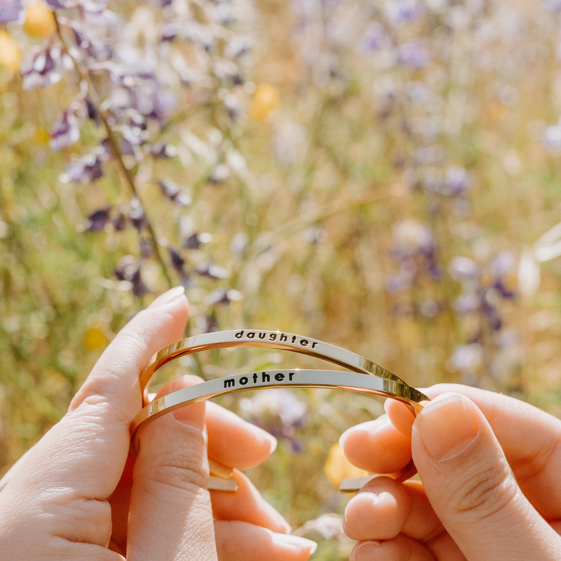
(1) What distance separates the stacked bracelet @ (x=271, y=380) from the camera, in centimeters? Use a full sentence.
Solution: In this image, the depth of the stacked bracelet @ (x=271, y=380) is roughly 18.2 centimeters.
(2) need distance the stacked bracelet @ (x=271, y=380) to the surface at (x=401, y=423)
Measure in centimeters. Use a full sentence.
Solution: The vector from the stacked bracelet @ (x=271, y=380) to the surface at (x=401, y=423) has a length of 4.3 centimeters.
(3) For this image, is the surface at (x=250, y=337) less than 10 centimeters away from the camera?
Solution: no
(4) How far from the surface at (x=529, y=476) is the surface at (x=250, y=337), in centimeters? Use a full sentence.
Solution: The Euclidean distance from the surface at (x=250, y=337) to the surface at (x=529, y=476) measures 8.6 centimeters.
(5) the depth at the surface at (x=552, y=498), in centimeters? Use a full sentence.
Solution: The surface at (x=552, y=498) is at a depth of 22.5 centimeters.
